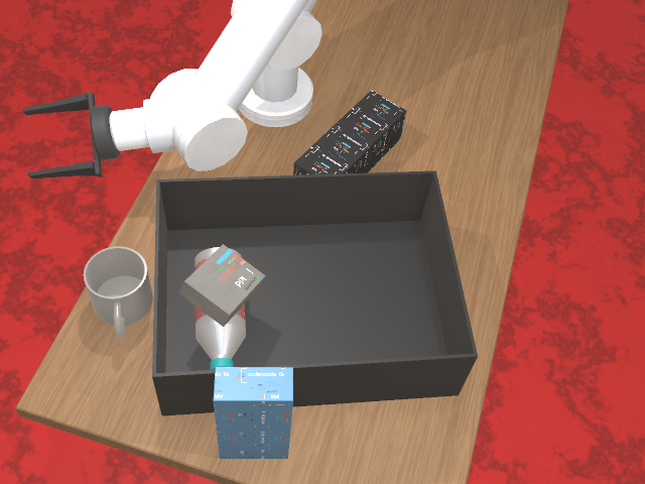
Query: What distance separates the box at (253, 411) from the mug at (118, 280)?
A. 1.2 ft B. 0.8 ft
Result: A
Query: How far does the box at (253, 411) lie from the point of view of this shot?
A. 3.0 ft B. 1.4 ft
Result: A
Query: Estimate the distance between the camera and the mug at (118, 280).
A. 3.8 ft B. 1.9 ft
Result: A
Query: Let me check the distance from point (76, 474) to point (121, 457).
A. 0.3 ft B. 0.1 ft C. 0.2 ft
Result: A
